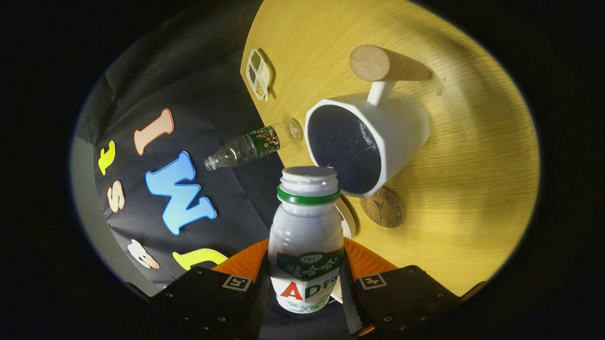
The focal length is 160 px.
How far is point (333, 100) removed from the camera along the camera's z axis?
0.084 m

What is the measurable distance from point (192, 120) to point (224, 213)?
1.746ft

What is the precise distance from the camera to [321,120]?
0.108m

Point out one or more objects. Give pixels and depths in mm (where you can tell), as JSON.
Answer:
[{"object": "green neck ring", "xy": [308, 199]}, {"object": "round brown coaster", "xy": [383, 208], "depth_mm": 221}, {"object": "light wooden table", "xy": [470, 187]}]

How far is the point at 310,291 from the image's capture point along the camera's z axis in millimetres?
91

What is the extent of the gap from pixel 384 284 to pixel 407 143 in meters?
0.093

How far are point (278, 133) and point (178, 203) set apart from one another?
0.614 m

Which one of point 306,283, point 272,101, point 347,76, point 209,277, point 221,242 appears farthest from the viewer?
point 221,242

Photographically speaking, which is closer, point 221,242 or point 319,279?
point 319,279

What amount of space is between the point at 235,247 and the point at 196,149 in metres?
0.520

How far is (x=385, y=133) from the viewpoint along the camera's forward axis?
7.0 cm

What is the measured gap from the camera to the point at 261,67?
347 mm

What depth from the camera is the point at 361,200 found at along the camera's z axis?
26.4 centimetres

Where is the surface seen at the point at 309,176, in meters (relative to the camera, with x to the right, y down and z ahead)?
(0.004, 0.004, 0.091)

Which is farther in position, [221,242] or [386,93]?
[221,242]

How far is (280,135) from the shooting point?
314mm

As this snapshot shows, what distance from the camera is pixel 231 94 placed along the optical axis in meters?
0.685

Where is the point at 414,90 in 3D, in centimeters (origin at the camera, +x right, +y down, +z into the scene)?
(10.6, -9.0, 10.8)
